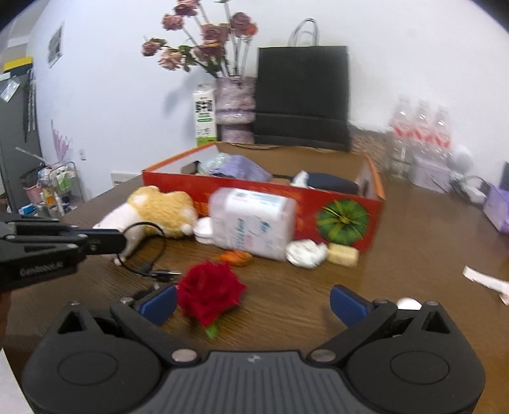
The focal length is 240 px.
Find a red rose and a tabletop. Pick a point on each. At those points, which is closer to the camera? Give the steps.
Red rose: pixel (208, 294), depth ≈ 17.6 cm
Tabletop: pixel (413, 248), depth ≈ 26.5 cm
Comparison: 17.6 < 26.5
Closer to the camera: red rose
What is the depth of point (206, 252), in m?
0.271
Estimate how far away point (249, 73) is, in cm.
65.2
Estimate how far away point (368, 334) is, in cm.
6.4
